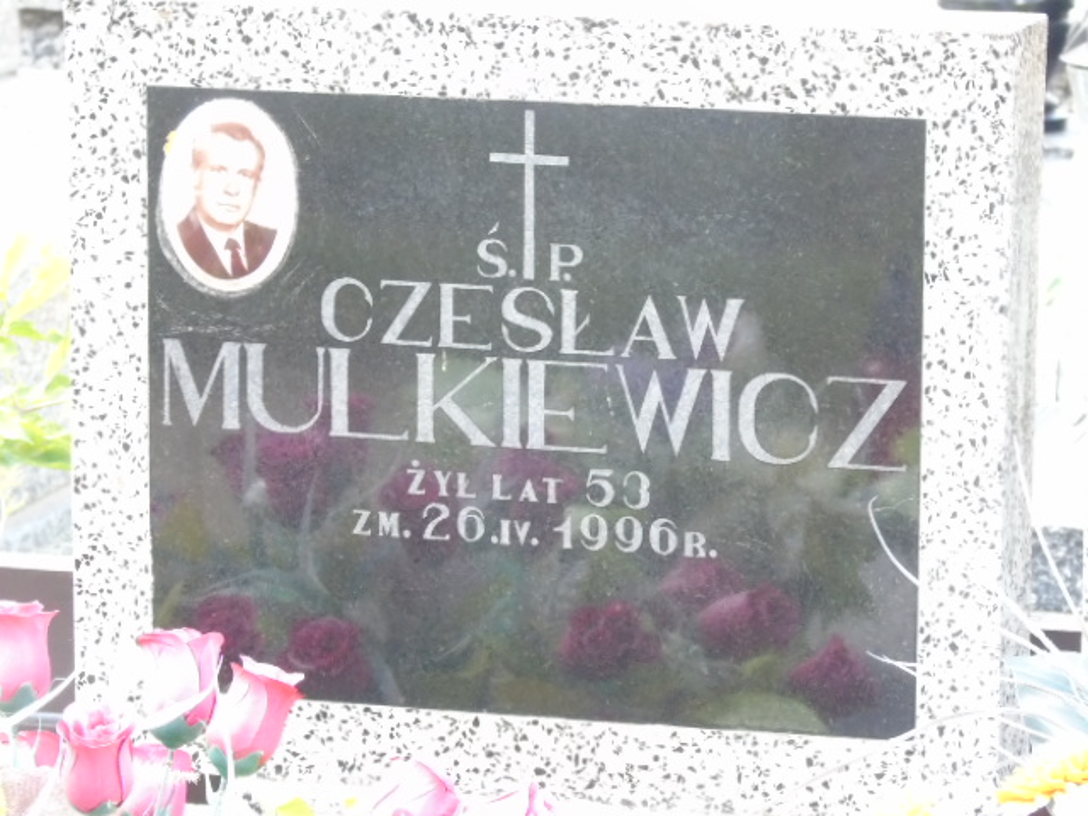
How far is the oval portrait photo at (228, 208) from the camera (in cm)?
361.4
